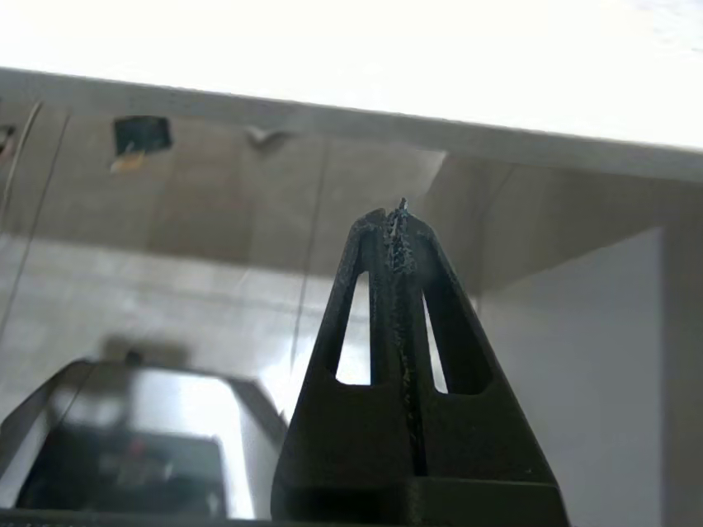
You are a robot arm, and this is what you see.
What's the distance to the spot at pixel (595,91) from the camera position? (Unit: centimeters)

That's 27.8 cm.

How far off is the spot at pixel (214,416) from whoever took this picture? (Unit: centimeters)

Roughly 81.1 cm from the viewpoint.

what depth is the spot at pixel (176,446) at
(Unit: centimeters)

79.5 cm from the camera.

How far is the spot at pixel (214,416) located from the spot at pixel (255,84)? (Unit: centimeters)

roughly 64.6 cm

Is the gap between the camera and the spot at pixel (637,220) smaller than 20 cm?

No.

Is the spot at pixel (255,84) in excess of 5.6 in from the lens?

Yes.

